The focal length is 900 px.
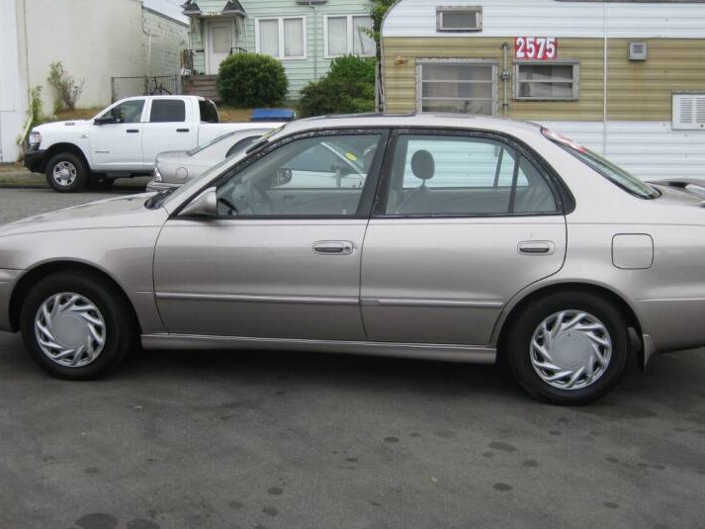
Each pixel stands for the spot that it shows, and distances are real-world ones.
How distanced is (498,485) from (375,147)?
6.90 ft

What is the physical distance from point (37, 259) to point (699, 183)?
4.22m

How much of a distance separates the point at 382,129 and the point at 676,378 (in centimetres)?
243

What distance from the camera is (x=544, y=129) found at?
17.6ft

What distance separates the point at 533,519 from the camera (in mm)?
3647

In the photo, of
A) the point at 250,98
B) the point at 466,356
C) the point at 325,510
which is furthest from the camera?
the point at 250,98

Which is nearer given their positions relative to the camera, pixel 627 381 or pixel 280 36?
pixel 627 381

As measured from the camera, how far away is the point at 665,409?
5017mm

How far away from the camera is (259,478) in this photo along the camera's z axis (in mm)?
4012

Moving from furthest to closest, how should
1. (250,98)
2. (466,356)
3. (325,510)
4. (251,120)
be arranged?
(250,98)
(251,120)
(466,356)
(325,510)

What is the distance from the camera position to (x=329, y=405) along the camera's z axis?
4997 mm

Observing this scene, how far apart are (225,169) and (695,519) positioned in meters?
3.09

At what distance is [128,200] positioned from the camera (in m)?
5.96

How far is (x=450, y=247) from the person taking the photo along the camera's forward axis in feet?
16.0

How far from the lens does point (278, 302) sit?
198 inches

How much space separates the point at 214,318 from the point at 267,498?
156 centimetres

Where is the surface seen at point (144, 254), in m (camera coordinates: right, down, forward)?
(-1.19, -0.06, 5.15)

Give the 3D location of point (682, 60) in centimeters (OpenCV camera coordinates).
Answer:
(417, -257, 1128)

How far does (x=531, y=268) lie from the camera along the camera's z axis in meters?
4.82

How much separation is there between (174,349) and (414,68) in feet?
22.5

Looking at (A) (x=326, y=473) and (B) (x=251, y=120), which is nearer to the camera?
(A) (x=326, y=473)

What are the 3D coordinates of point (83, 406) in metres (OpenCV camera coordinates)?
(-1.46, 0.77, 4.90)

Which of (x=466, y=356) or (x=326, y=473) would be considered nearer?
(x=326, y=473)
